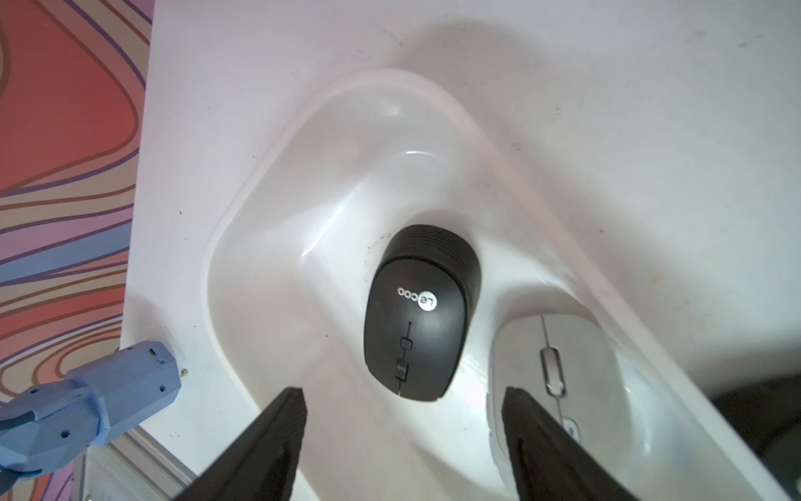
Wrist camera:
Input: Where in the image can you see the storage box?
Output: column 259, row 182
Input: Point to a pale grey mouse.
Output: column 554, row 369
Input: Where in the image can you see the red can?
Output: Not in view
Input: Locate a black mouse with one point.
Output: column 418, row 312
